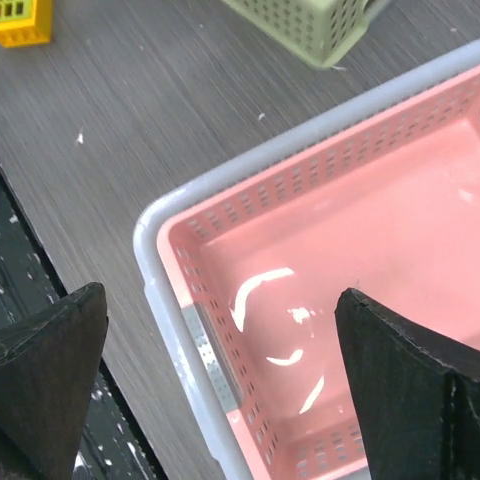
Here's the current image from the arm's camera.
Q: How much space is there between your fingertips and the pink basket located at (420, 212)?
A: From the fingertips, the distance to the pink basket located at (420, 212) comes to 11.7 in.
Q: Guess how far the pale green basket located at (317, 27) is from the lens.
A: The pale green basket located at (317, 27) sits 15.6 in from the camera.
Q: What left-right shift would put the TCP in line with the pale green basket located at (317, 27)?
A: Laterally, the pale green basket located at (317, 27) lies away from the gripper tips by 3.4 in right.
